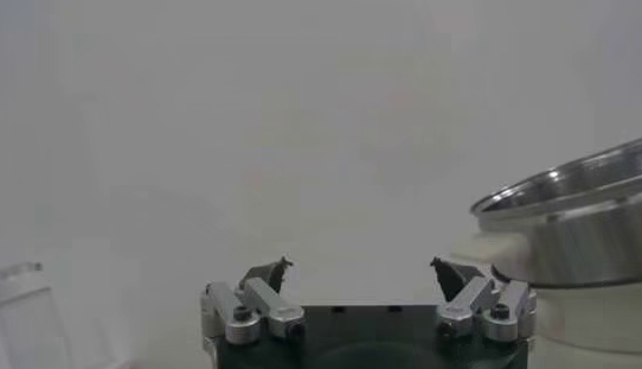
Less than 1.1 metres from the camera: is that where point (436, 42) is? Yes
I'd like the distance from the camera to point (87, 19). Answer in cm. Approx. 62.1 centimetres
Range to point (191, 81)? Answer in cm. Approx. 63.0 centimetres
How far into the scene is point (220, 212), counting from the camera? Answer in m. Approx. 0.642 metres
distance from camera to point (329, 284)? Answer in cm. Approx. 64.8 centimetres
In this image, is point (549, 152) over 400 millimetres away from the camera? Yes
